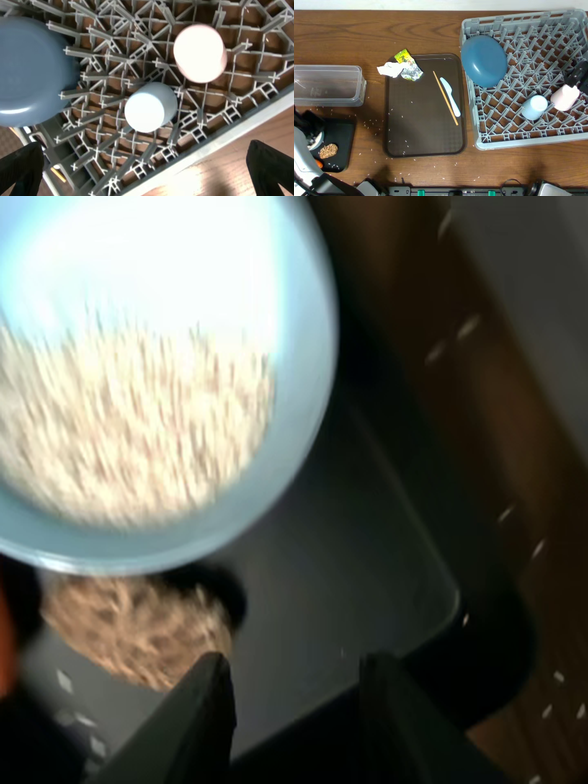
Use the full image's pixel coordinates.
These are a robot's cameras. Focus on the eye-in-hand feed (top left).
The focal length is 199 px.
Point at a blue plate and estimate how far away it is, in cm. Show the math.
Position in the image: (11, 71)
Opposite edges: (16, 16), (16, 126)
Apparent size = 126 − 16 = 110 px
Real size ≈ 18.4 cm
Distance = focal length × real size / apparent size = 199 × 18.4 / 110 = 33.3 cm
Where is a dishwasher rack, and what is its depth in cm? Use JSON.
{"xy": [246, 98], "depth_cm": 32.7}
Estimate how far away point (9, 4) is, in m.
0.428
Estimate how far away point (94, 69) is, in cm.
40.1
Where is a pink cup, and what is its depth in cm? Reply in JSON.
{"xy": [198, 53], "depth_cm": 22.8}
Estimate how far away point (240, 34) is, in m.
0.318
